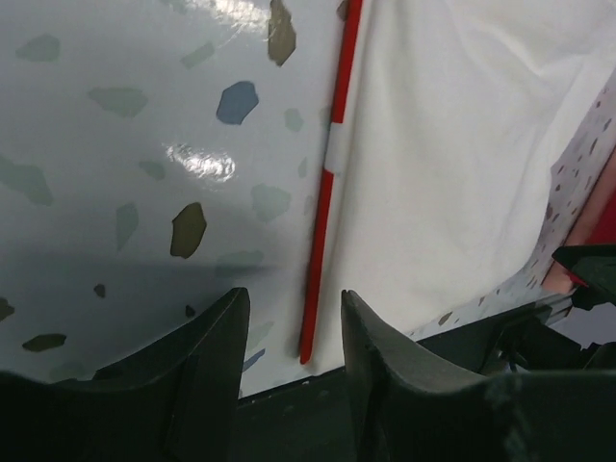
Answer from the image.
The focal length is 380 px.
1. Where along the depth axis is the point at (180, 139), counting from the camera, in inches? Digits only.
4.4
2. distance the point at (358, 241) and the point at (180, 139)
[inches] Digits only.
3.8
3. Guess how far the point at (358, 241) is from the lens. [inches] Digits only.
7.0
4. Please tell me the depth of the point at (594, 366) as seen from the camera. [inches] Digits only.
16.1
